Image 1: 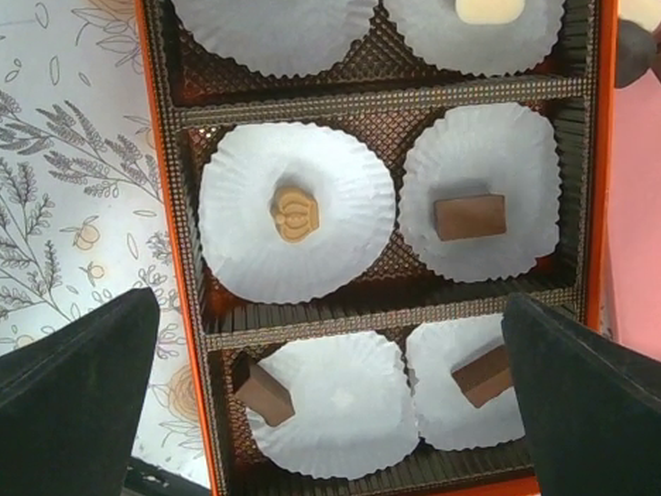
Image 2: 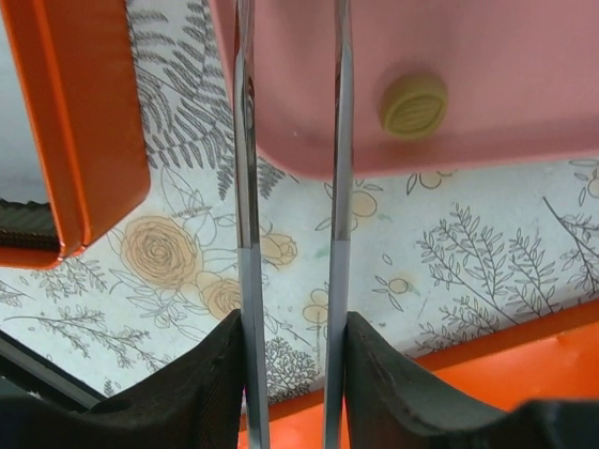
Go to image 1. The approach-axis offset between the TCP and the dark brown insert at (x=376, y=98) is 0.134 metres.
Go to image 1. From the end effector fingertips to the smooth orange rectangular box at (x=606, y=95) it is 0.189 metres.
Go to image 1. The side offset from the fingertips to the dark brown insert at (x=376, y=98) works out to 0.017 metres to the right.
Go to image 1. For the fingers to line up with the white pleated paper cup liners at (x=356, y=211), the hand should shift 0.009 metres to the right.
